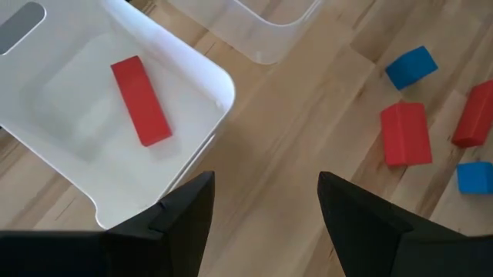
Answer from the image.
[request] I need the distance between the fingertips and the white bin at (196, 73). I need it in mm. Just the number.
[reply] 151
[request] How much lateral travel brings the tool tip in line with the red bar at (140, 100)? I need it in mm.
[reply] left: 118
[request] In gripper-forward terms, how far away is the red bar at (140, 100) from the tips? I need it in mm. Just the number.
[reply] 149
